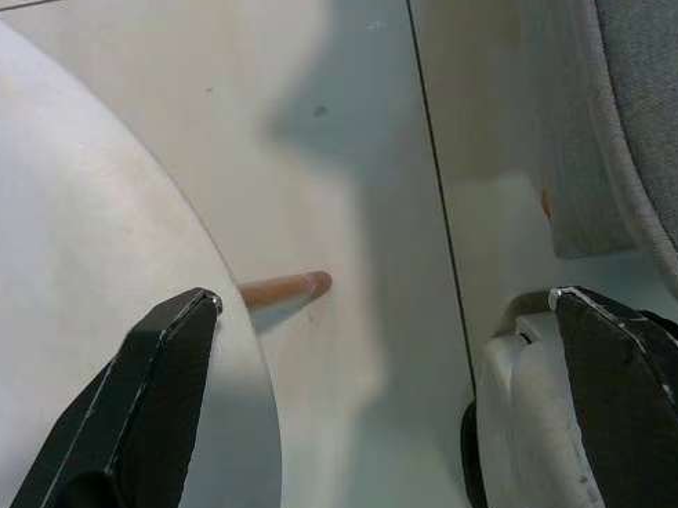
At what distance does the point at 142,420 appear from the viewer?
76 mm

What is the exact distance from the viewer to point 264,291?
426 millimetres

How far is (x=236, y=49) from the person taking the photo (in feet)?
1.819

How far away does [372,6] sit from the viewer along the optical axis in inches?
21.57

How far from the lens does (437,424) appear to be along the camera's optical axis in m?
0.521

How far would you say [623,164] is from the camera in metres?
0.219

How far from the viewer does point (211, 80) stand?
55.6cm

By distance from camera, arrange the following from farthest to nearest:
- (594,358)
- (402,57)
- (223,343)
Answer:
(402,57) > (223,343) > (594,358)

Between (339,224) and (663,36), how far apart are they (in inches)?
14.16

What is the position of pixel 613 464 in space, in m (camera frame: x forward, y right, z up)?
(0.088, 0.043, -0.033)

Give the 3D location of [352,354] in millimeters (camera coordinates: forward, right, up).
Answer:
(532, 13, -94)

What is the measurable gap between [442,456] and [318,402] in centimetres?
12.5

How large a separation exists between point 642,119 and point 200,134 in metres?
0.431

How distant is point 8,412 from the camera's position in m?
0.119

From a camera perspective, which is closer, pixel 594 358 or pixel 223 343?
pixel 594 358

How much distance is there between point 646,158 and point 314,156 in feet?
1.206

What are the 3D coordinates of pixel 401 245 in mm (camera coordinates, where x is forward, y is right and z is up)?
(538, 59, 9)

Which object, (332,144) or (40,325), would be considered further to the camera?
(332,144)

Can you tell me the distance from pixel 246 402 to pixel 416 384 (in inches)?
16.55

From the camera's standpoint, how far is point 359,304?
1.759 feet

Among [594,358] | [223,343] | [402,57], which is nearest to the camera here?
[594,358]

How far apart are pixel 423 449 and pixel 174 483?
46.7 centimetres

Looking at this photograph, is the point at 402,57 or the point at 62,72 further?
the point at 402,57
